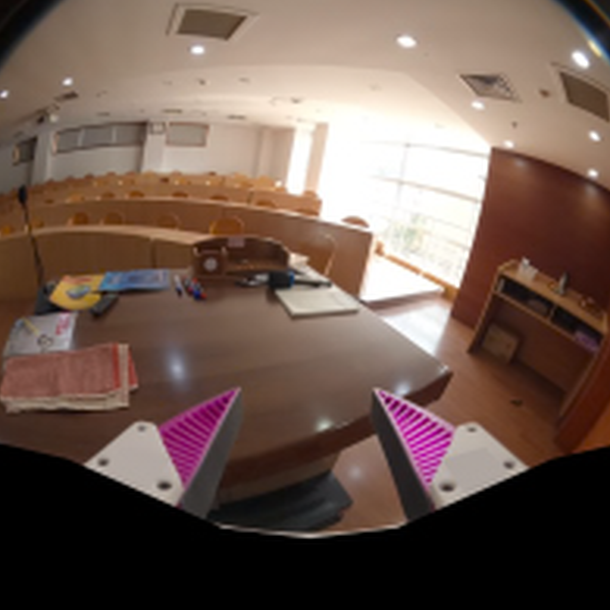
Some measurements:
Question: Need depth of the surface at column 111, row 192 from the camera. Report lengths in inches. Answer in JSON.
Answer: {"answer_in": 132.9}

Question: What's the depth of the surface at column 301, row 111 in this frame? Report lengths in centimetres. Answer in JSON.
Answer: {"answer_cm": 402.3}

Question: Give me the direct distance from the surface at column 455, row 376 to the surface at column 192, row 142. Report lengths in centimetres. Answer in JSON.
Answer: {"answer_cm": 784.9}

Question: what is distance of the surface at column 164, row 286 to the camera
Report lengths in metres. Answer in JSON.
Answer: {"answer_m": 0.891}

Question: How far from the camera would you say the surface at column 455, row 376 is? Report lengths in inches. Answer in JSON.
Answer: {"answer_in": 96.1}

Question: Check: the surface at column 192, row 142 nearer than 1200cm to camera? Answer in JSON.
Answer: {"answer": true}

